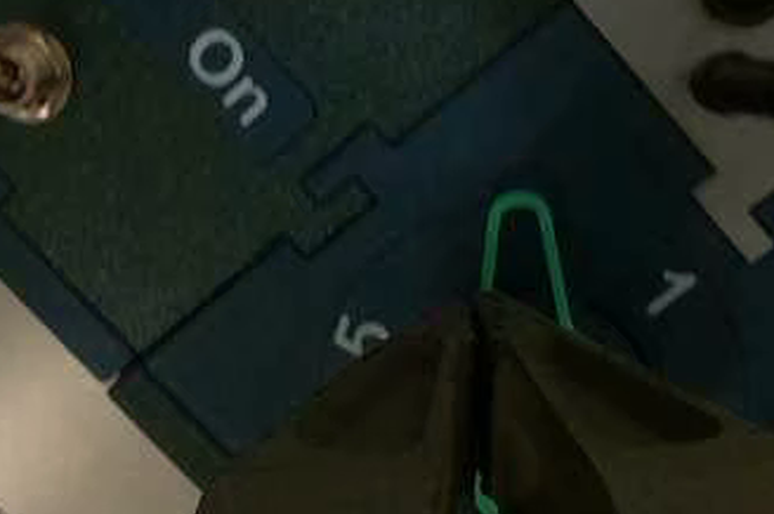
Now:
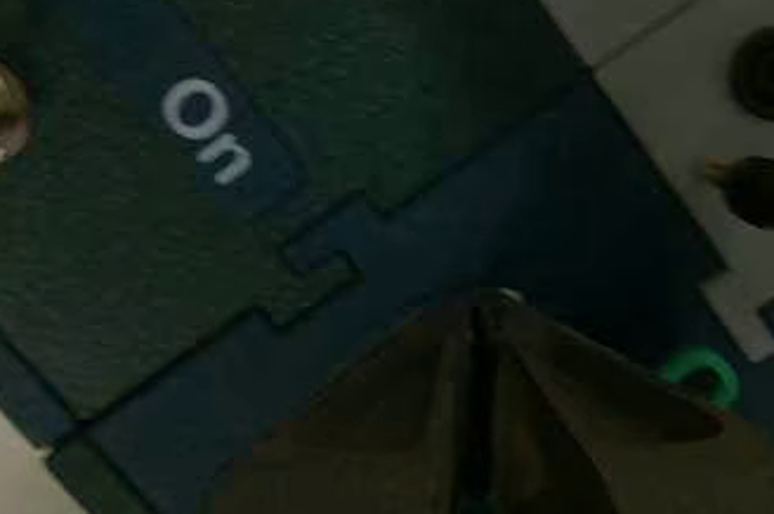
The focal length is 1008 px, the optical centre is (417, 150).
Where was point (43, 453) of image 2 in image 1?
[107, 386]
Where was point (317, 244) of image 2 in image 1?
[334, 174]
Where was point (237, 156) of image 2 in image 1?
[256, 99]
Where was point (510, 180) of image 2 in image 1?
[505, 102]
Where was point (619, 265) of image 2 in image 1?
[614, 175]
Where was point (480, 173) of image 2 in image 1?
[476, 97]
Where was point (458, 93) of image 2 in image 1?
[450, 24]
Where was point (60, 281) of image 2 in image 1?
[110, 225]
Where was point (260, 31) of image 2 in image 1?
out of view
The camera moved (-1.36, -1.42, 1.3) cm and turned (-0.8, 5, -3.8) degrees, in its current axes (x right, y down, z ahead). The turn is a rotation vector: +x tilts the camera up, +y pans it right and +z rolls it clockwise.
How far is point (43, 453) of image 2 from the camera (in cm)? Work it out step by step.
In image 1: (107, 386)
Lens distortion: small
Corrected for the turn = (107, 386) rotated by (0.8, -5, 3.8) degrees = (-6, 354)
Disparity in y = 354 - 453 = -99 px
Pixels from centre = 354 - 150 = 204 px
Depth = (focal length · move down - pixels from centre · move ahead) / disparity = (1008 · (-1.42) - 204 · 1.3) / (-99) = (-1431.36 - 265.2) / (-99) = -1696.56 / (-99) = 17.1 cm
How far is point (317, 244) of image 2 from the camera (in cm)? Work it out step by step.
In image 1: (334, 174)
Lens distortion: small
Corrected for the turn = (334, 174) rotated by (0.8, -5, 3.8) degrees = (244, 152)
Disparity in y = 152 - 244 = -92 px
Pixels from centre = 152 - 150 = 2 px
Depth = (focal length · move down - pixels from centre · move ahead) / disparity = (1008 · (-1.42) - 2 · 1.3) / (-92) = (-1431.36 - 2.6) / (-92) = -1433.96 / (-92) = 15.6 cm
